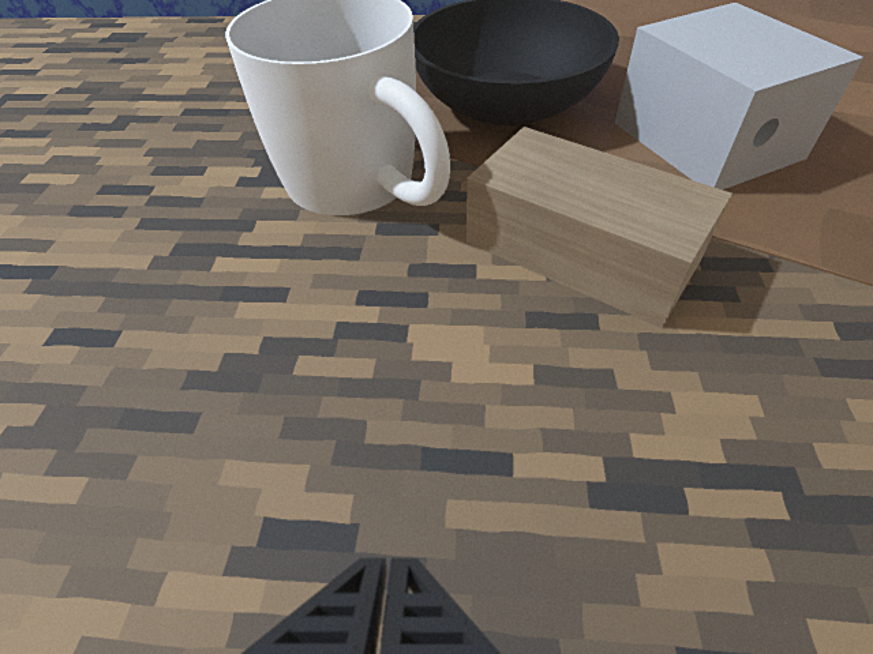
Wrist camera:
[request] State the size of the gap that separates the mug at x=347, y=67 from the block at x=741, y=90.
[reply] ~11.4 cm
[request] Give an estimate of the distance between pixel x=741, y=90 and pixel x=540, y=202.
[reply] ~10.4 cm
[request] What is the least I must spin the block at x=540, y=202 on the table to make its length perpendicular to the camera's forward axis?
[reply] ~36 degrees
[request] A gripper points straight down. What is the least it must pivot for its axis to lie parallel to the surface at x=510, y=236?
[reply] ~0 degrees
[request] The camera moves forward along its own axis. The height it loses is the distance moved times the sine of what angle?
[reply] ~50 degrees
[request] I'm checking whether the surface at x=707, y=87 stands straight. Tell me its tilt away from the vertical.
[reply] ~0 degrees
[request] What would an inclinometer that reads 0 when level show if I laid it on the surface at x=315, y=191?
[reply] ~82 degrees
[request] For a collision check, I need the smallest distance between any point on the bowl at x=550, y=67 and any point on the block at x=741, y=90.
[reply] ~0.8 cm
